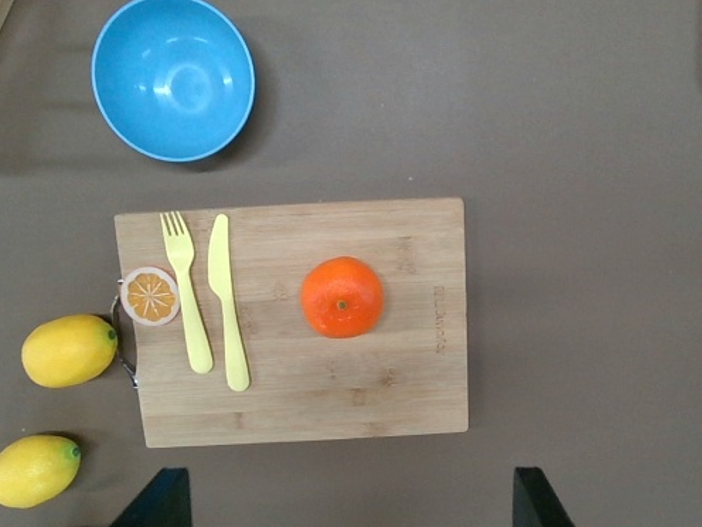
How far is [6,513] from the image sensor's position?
1.962 ft

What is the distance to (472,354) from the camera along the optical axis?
55.2 cm

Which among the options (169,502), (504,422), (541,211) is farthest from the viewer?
(504,422)

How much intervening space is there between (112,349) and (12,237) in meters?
0.149

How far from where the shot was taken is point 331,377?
547 mm

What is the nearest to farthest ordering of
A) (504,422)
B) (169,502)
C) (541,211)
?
1. (169,502)
2. (541,211)
3. (504,422)

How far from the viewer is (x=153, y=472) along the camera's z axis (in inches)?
23.01

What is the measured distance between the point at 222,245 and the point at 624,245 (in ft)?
1.291

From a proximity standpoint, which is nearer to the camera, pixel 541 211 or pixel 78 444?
pixel 541 211

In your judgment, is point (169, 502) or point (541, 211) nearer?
point (169, 502)

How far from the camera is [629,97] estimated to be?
50.6 cm

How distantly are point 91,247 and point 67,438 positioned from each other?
0.669 feet

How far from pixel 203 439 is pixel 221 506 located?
8.4 centimetres

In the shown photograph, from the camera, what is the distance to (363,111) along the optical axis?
51.9 centimetres

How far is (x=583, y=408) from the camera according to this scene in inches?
21.90

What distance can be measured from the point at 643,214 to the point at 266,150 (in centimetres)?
37.3

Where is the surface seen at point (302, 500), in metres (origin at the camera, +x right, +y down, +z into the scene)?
(-0.051, 0.253, 0.584)

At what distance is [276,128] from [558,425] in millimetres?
416

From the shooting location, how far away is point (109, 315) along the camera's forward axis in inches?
22.02

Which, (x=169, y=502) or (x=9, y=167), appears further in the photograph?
(x=9, y=167)

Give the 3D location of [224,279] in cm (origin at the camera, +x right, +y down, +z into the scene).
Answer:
(-12.0, 1.6, 53.4)

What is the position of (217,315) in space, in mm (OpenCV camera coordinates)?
(-129, 50, 541)

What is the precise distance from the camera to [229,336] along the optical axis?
542mm
